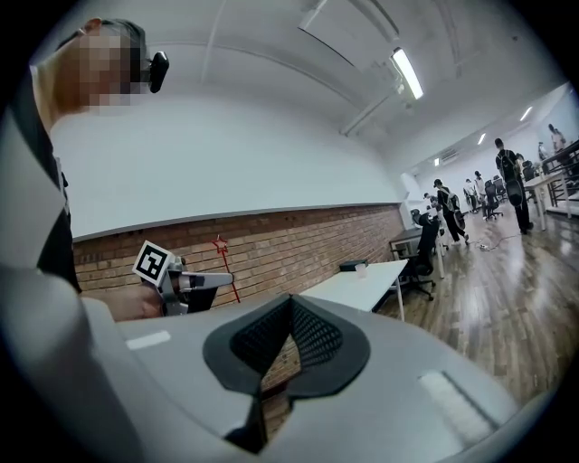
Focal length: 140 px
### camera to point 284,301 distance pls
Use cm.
9.6 cm

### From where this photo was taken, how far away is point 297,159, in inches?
49.5 in

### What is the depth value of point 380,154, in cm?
289.4 cm

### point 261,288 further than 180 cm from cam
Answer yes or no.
No

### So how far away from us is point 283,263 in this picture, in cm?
104.1 cm

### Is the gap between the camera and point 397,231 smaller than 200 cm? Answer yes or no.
No

